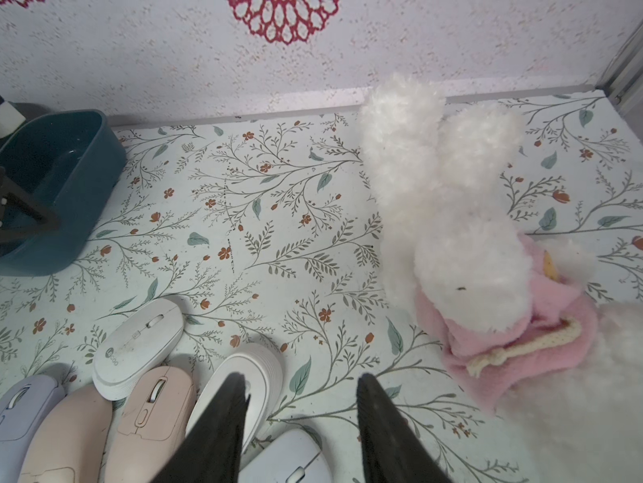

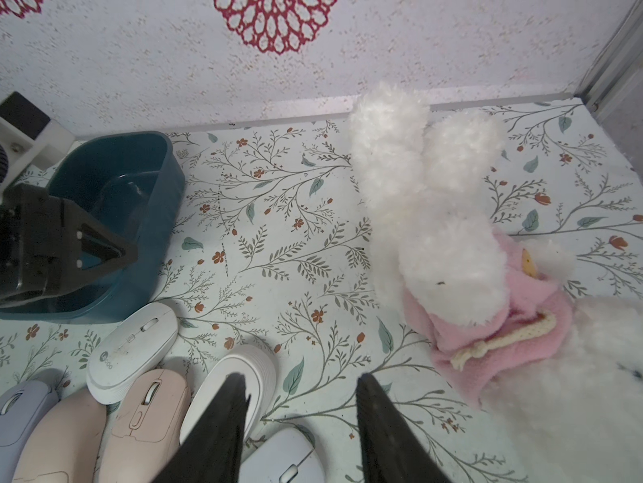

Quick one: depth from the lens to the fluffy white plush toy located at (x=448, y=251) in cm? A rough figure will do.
Somewhere near 14 centimetres.
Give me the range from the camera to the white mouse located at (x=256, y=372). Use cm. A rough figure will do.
I'd say 24 centimetres.
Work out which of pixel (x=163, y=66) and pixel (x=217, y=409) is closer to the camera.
Pixel (x=217, y=409) is the nearer one.
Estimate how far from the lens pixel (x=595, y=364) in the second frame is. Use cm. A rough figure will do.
It's roughly 16 centimetres from the lens.
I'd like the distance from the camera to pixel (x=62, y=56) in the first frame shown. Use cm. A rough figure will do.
Around 41 centimetres.
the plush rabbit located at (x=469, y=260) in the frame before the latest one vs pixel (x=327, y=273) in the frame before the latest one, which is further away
Pixel (x=327, y=273) in the frame before the latest one is farther.
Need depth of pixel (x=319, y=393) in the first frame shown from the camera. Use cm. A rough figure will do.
The camera is 25 centimetres from pixel (x=319, y=393) in the first frame shown.
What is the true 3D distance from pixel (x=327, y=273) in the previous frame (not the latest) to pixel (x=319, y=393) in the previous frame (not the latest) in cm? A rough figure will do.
About 11 centimetres.
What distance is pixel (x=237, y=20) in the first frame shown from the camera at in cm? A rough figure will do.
It's 38 centimetres away.
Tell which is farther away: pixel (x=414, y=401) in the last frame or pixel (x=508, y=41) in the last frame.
The more distant is pixel (x=508, y=41) in the last frame.
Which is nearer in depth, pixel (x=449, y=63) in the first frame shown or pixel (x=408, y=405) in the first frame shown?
Closer: pixel (x=408, y=405) in the first frame shown
